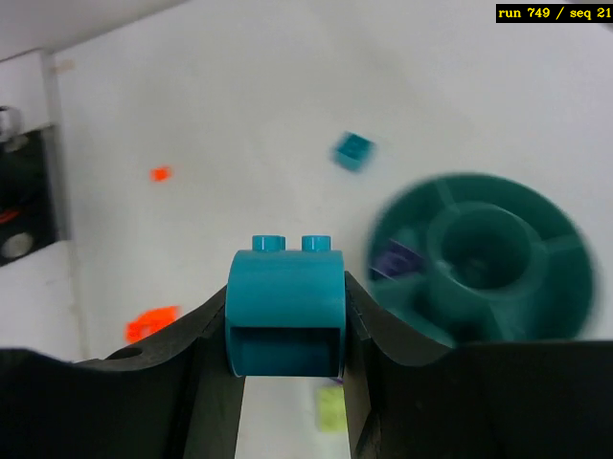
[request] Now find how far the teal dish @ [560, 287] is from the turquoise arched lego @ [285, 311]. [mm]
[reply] 248 mm
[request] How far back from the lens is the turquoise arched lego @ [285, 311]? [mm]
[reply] 104 mm or so.
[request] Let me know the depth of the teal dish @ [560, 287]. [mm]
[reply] It's roughly 267 mm from the lens.
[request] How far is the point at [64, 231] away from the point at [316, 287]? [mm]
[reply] Estimated: 432 mm.
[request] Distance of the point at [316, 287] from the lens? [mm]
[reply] I'd say 105 mm.
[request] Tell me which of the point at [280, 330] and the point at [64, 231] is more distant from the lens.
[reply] Looks like the point at [64, 231].
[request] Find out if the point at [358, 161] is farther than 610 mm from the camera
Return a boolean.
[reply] false
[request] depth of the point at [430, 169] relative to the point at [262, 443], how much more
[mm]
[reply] It's 100 mm deeper.
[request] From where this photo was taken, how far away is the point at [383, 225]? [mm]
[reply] 293 mm or so.
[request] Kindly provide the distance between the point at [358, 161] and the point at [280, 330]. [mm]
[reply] Estimated: 310 mm.
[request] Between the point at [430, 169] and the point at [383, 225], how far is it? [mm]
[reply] Close to 145 mm.
